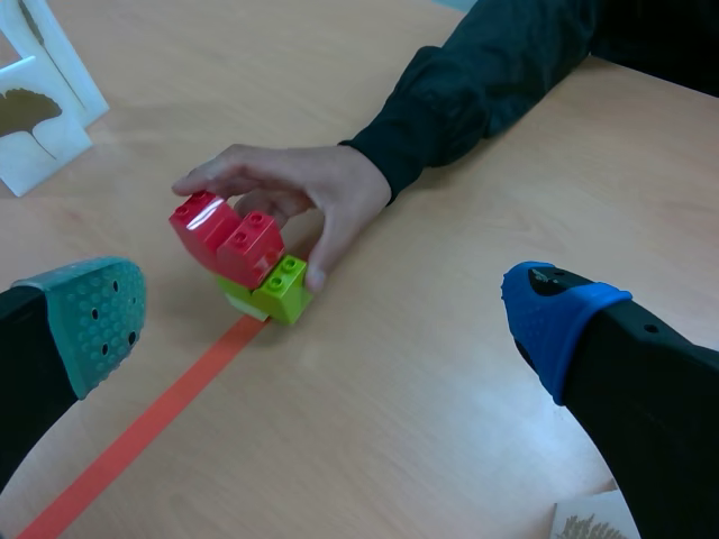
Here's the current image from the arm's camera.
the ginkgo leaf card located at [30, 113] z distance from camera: 401 mm
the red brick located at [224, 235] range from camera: 287 mm
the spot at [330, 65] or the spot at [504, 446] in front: the spot at [504, 446]
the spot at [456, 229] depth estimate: 397 mm
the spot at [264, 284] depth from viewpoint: 300 mm
